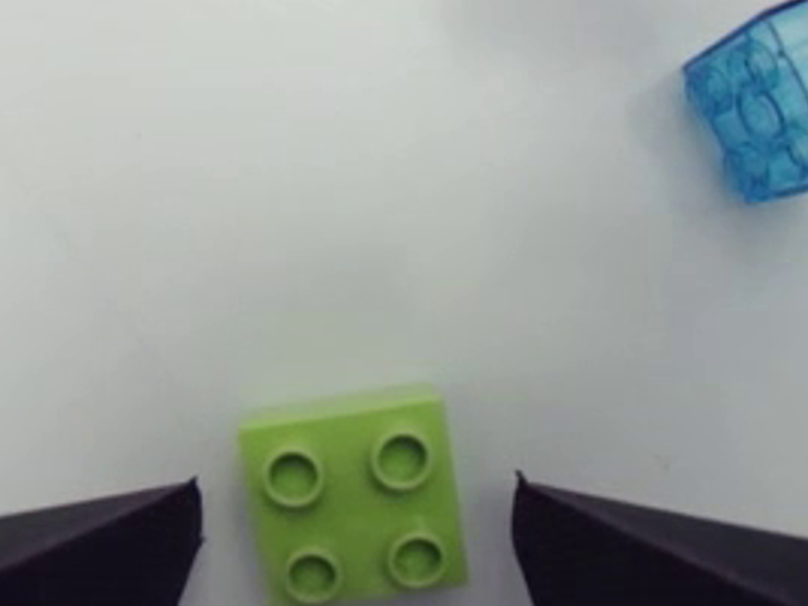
width of the lime duplo brick near (357, 474) ... 1.3 inches.
the lime duplo brick near (357, 474) z distance from camera ... 4.0 inches.
